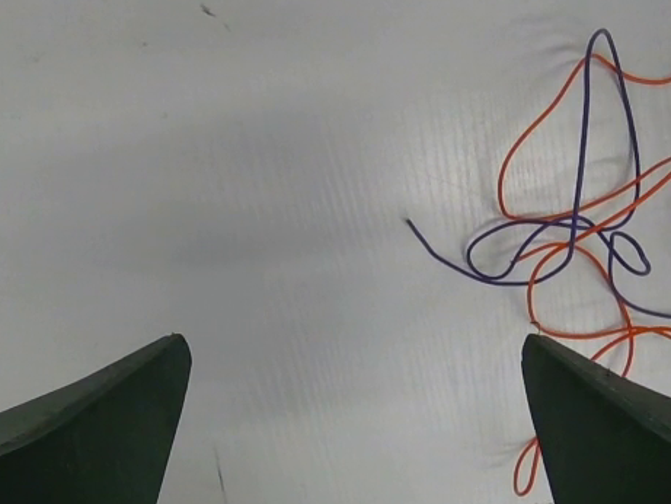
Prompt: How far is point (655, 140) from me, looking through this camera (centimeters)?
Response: 26.1 centimeters.

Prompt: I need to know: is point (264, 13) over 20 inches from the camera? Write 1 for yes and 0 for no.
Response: 0

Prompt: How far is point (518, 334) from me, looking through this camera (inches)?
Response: 10.9 inches.

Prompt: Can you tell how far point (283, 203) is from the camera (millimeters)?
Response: 274 millimeters.

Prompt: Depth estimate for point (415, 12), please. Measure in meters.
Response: 0.261 meters.

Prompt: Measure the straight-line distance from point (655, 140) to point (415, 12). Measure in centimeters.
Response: 12.6 centimeters.

